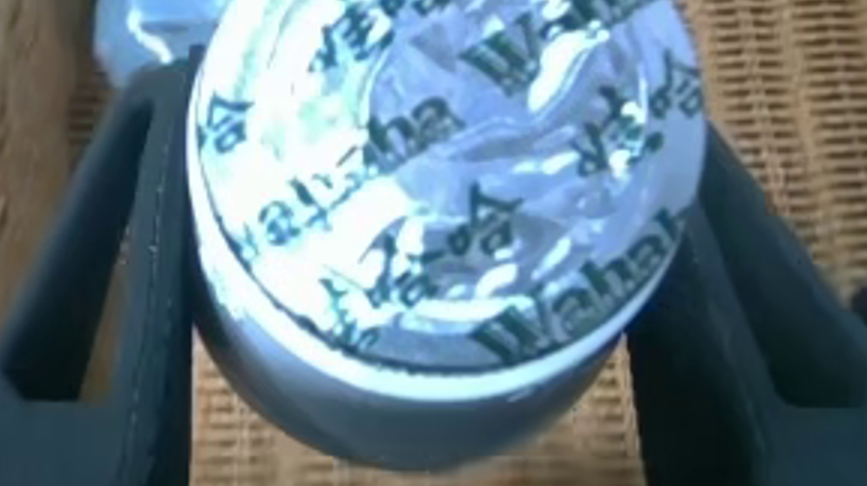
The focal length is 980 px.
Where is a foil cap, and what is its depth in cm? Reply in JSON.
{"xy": [448, 130], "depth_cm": 8.0}
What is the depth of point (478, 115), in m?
0.081
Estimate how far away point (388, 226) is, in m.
0.078
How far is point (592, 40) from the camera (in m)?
0.085
